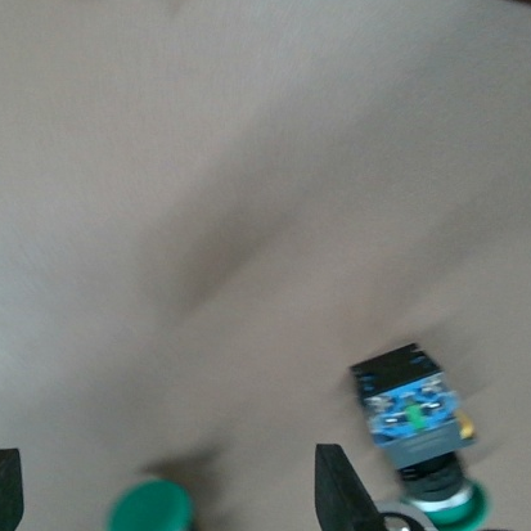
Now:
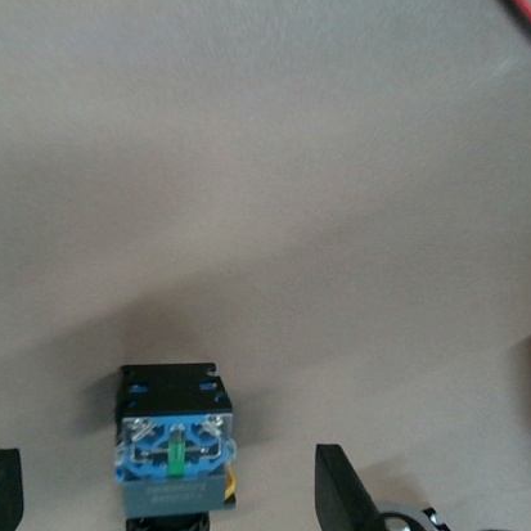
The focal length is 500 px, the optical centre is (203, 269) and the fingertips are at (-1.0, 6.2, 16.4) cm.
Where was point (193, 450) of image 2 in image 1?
[424, 406]
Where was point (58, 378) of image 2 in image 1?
[310, 388]
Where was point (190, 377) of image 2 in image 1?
[401, 358]
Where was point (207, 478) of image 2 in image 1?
[444, 424]
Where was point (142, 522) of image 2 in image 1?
[408, 470]
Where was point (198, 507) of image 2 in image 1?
[446, 448]
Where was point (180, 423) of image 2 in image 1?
[407, 391]
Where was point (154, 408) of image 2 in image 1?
[384, 386]
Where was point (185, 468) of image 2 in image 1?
[425, 421]
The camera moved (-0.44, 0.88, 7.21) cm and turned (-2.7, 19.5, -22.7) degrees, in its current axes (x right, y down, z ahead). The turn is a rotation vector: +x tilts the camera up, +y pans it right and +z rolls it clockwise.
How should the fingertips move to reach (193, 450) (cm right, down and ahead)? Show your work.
In image 1: (424, 406)
Lens distortion: small
With the camera's turn undone = (424, 406) rotated by (2.7, -19.5, 22.7) degrees = (185, 410)
Shift in y = 410 - 450 = -40 px
Pixels from centre = 410 - 269 = 141 px
Depth = (focal length * move down - pixels from centre * move ahead) / shift = (500 * 0.88 - 141 * 7.21) / (-40) = (440 - 1016.61) / (-40) = -576.61 / (-40) = 14.4 cm
Right of the camera = (x - centre x) * depth / focal length = (193 - 203) * 14.4 / 500 = -0.3 cm
Down from the camera = (y - centre y) * depth / focal length = (450 - 269) * 14.4 / 500 = 5.2 cm
From the fingertips = (right, down, depth) - fingertips = (-0.3, 5.2, 14.4) - (-1.0, 6.2, 16.4) = (0.7, -1.0, -2.0) cm
Between the fingers? maybe
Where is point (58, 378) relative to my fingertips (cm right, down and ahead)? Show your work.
In image 1: (310, 388)
Lens distortion: small
With the camera's turn undone = (310, 388) rotated by (2.7, -19.5, 22.7) degrees = (93, 362)
Shift in x = 93 - 58 = 35 px
Pixels from centre = 93 - 203 = -110 px
Depth = (focal length * move right - pixels from centre * move ahead) / shift = (500 * (-0.44) - (-110) * 7.21) / 35 = (-220 - (-793.1)) / 35 = 573.1 / 35 = 16.4 cm
Right of the camera = (x - centre x) * depth / focal length = (58 - 203) * 16.4 / 500 = -4.8 cm
Down from the camera = (y - centre y) * depth / focal length = (378 - 269) * 16.4 / 500 = 3.6 cm
From the fingertips = (right, down, depth) - fingertips = (-4.8, 3.6, 16.4) - (-1.0, 6.2, 16.4) = (-3.8, -2.6, 0.0) cm
Between the fingers? no
